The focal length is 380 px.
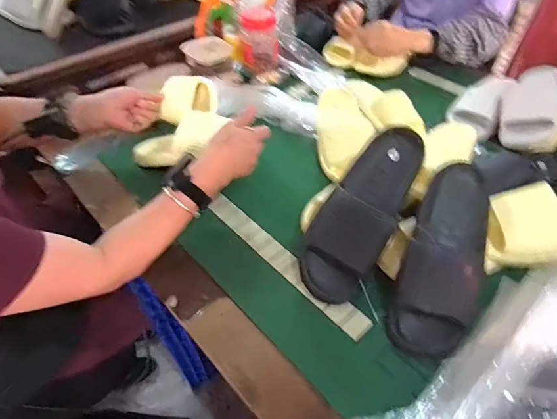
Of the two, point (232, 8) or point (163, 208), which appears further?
point (232, 8)

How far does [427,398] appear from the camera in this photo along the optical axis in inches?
15.96

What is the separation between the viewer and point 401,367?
466 mm

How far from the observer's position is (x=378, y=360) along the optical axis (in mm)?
481

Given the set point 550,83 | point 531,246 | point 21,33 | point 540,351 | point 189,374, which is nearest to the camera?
point 540,351

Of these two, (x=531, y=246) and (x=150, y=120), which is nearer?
(x=531, y=246)

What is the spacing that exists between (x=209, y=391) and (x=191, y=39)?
924 mm

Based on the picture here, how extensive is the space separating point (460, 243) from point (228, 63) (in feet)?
2.321

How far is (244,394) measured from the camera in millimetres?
462

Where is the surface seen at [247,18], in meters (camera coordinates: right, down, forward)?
(-0.066, -0.419, 0.890)

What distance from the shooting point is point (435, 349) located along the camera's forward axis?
1.516 feet

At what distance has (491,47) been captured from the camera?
97.9cm

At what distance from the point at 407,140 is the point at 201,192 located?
32.1cm

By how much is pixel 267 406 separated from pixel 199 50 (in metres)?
0.817

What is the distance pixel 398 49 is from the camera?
0.969 metres

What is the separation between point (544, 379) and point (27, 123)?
2.752ft

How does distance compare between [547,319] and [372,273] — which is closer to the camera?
[547,319]

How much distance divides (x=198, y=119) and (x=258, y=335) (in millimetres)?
411

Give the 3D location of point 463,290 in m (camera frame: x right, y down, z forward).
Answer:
(0.244, 0.107, 0.481)

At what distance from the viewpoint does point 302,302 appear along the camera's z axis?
0.549 meters

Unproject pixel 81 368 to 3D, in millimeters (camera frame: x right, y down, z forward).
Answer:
(-361, 293, 682)

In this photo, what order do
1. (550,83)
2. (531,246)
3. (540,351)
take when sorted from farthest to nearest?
(550,83) → (531,246) → (540,351)

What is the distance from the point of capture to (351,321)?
1.695 ft
